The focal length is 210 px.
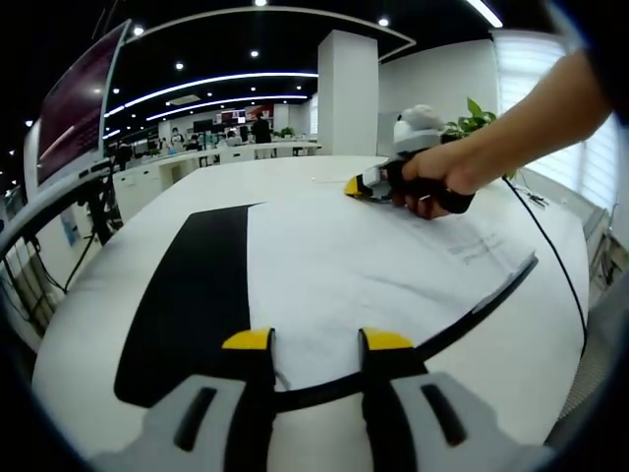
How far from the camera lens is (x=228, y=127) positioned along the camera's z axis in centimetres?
410.1

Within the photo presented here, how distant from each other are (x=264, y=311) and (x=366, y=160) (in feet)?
2.976

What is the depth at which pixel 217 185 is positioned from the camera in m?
0.501

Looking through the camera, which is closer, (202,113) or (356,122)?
(356,122)

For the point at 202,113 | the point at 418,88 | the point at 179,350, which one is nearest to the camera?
the point at 179,350

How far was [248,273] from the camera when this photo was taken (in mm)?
175

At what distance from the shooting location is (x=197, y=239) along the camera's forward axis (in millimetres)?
233

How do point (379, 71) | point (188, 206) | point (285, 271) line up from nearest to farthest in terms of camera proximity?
point (285, 271) → point (188, 206) → point (379, 71)

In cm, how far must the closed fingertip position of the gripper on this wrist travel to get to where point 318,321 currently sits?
1.3

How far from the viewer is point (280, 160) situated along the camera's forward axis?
2.875ft

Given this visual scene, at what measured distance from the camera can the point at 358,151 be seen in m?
2.798

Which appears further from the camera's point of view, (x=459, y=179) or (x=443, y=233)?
(x=443, y=233)

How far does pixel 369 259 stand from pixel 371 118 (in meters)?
3.081

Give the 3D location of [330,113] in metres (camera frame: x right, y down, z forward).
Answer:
(0.189, -1.671, 2.487)

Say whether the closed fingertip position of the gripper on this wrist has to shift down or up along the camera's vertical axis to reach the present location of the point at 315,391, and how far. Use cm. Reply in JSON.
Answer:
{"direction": "down", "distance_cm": 2.5}

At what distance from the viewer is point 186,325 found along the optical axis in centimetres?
11.9

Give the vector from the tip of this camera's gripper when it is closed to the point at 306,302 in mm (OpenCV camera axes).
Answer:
(-11, -10, 28)

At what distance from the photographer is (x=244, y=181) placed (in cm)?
51.8

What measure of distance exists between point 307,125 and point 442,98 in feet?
17.107

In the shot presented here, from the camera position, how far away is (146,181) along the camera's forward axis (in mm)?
1680

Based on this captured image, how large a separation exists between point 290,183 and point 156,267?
1.181ft

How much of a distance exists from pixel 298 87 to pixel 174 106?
4069 millimetres

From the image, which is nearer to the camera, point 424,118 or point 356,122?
point 424,118

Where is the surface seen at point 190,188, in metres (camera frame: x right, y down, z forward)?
(-0.358, -0.132, 0.494)

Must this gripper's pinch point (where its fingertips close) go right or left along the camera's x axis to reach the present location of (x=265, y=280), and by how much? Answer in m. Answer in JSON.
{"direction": "left", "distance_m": 0.046}

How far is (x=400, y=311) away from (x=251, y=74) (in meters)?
5.411

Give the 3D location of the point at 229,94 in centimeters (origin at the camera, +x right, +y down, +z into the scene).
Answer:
(-275.0, -441.2, 497.0)
